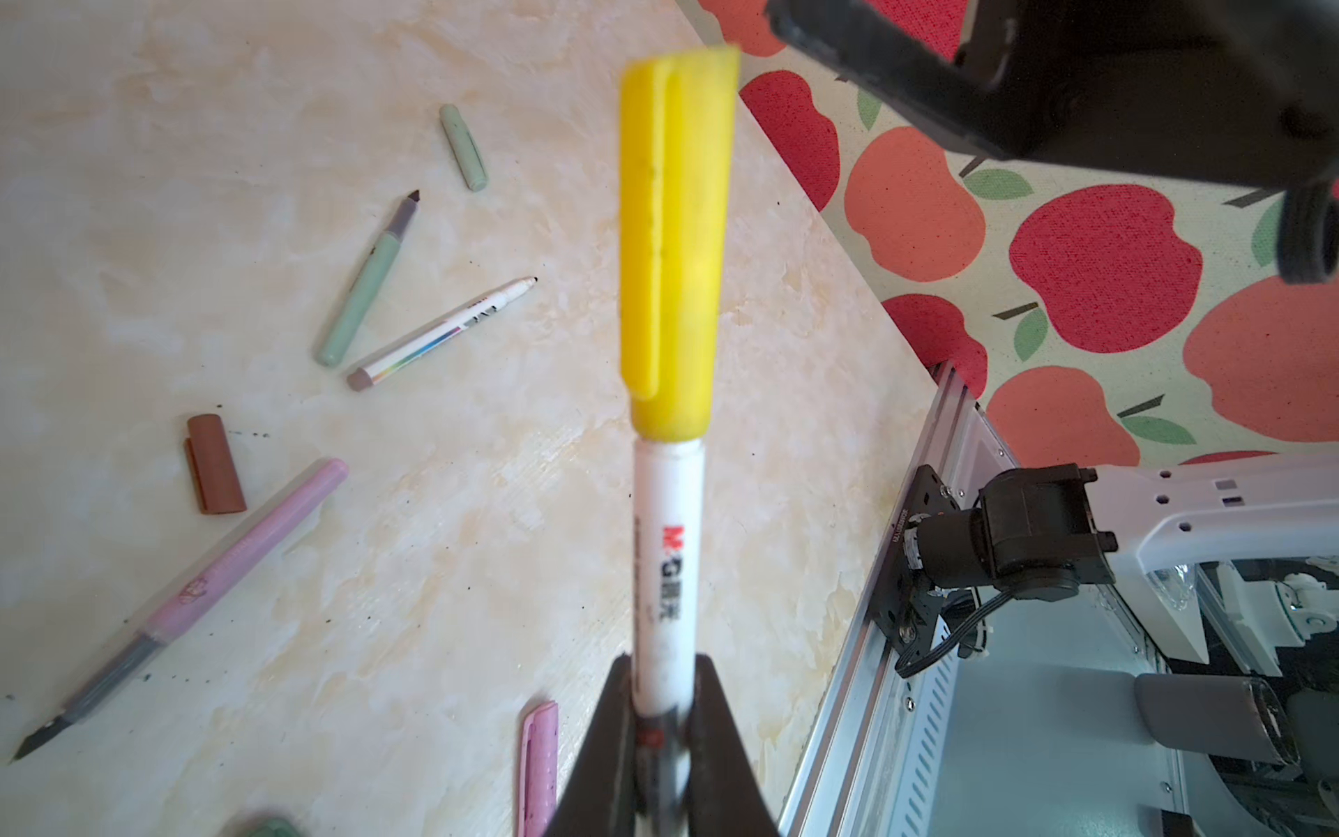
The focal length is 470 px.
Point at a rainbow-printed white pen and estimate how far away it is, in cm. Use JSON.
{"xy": [415, 344], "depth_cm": 25.9}
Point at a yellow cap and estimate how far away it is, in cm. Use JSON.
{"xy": [676, 88], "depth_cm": 4.7}
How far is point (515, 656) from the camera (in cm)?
24.3
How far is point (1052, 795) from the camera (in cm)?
45.1
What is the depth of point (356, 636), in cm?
21.1
